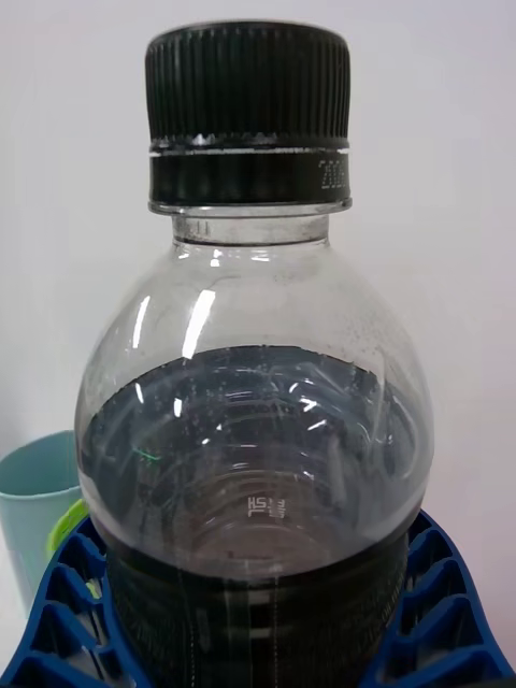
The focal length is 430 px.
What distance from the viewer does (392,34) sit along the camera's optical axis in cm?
26.9

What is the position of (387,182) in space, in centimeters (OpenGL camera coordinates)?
(9.0, 11.1, -28.2)

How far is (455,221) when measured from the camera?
268 millimetres

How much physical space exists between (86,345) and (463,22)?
539 millimetres

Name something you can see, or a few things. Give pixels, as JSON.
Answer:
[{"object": "bottle", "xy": [258, 430]}]

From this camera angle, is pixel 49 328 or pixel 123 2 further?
pixel 49 328

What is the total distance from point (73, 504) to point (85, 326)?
266mm

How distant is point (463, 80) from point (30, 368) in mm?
699

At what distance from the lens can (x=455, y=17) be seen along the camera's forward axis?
255mm

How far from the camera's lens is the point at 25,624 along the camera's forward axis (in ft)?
1.740

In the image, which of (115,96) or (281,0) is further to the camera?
(115,96)

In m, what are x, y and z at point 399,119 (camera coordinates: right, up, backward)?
(0.094, 0.147, -0.271)

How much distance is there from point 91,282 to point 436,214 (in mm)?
433

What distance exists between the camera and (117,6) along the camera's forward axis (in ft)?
1.397

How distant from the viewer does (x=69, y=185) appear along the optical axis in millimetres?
526

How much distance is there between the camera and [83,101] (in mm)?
470

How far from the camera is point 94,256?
534mm

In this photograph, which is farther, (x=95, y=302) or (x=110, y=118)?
(x=95, y=302)
